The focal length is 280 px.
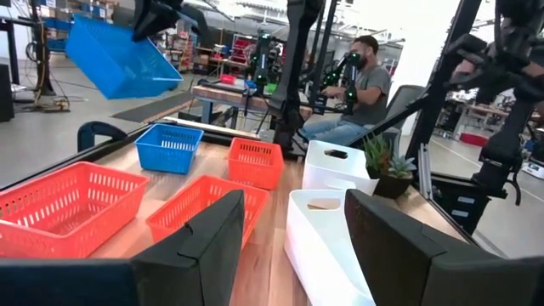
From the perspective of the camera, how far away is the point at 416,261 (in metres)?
0.063

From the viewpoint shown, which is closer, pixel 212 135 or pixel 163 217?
pixel 163 217

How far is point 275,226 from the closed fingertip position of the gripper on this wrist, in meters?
0.346

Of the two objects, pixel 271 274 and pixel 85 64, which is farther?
pixel 85 64

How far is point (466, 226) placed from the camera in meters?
0.752

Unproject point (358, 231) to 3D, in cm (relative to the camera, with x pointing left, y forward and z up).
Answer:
(-2.9, 9.4, -2.6)

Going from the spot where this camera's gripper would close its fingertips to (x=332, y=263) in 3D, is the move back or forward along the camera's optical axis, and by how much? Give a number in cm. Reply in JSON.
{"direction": "forward", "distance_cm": 15.3}

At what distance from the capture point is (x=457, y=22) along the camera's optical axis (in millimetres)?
632

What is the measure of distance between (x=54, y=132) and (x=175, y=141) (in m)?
2.877

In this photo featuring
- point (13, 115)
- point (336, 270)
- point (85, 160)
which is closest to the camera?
point (336, 270)

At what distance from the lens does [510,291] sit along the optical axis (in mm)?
42

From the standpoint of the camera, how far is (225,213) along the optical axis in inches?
3.21

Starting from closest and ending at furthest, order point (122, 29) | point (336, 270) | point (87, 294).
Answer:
1. point (87, 294)
2. point (336, 270)
3. point (122, 29)

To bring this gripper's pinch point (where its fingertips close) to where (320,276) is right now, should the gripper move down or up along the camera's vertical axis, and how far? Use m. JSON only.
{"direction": "down", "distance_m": 0.107}

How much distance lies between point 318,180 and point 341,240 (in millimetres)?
117

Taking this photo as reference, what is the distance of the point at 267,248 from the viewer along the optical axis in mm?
386

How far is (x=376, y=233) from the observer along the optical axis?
82 millimetres

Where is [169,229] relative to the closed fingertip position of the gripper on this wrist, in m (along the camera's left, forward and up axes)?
(0.125, 0.193, -0.063)

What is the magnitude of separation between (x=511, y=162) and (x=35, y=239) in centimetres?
93.6

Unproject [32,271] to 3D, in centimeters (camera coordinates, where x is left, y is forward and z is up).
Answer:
(3.1, 3.5, -1.5)

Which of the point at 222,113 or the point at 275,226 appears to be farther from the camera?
the point at 222,113

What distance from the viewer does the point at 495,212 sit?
263.0cm

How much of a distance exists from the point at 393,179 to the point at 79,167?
0.579 meters

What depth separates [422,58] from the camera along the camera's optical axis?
3.276m

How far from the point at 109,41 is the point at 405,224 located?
0.473 m

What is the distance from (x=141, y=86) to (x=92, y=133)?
0.910 feet

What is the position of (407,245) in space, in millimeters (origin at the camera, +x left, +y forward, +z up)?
(-32, 66, -22)
